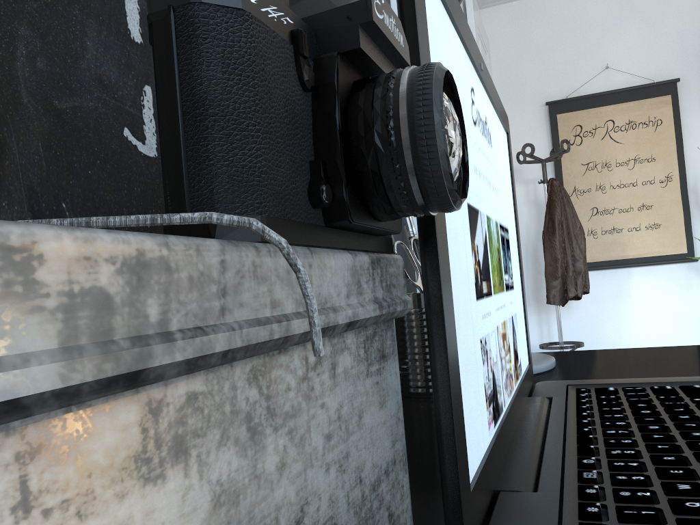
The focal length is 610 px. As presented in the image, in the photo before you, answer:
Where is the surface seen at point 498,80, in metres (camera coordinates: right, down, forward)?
(1.02, -1.32, 4.15)

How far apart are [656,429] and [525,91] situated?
4.00 metres

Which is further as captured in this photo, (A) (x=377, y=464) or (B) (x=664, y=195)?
(B) (x=664, y=195)

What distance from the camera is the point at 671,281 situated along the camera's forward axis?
12.4 feet

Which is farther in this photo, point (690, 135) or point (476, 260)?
point (690, 135)

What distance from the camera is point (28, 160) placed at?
0.46m

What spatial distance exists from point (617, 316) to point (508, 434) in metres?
3.84

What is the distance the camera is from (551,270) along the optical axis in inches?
139

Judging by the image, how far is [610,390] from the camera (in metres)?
0.59

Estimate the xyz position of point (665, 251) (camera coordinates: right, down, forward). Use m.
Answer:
(1.96, -0.14, 3.77)

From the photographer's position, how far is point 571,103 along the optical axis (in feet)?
13.0

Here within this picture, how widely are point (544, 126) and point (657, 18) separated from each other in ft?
3.02

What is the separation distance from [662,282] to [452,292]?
4019 mm

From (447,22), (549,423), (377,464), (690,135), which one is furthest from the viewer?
(690,135)

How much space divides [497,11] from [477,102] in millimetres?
4166

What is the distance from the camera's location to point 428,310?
0.26 metres

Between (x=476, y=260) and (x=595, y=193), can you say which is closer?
(x=476, y=260)

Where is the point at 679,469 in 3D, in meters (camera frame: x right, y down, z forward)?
(0.19, 0.11, 0.35)

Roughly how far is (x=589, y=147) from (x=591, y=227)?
516mm

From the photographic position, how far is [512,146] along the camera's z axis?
4.12 m

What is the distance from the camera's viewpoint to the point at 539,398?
570 mm

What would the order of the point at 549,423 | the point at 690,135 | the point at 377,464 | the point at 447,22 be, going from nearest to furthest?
the point at 377,464 < the point at 447,22 < the point at 549,423 < the point at 690,135

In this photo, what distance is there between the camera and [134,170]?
574 millimetres
